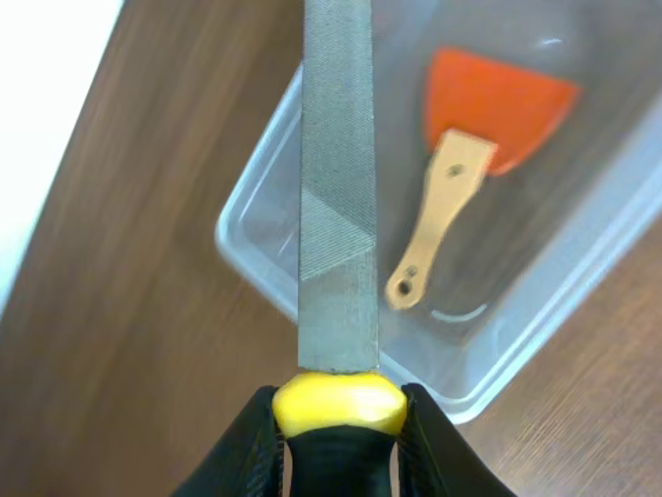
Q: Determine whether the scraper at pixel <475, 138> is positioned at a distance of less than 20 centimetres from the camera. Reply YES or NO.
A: NO
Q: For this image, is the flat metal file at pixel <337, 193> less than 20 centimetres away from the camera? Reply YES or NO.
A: YES
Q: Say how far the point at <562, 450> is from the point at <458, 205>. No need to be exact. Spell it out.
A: nineteen centimetres
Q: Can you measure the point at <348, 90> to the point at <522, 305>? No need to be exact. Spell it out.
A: twenty-six centimetres
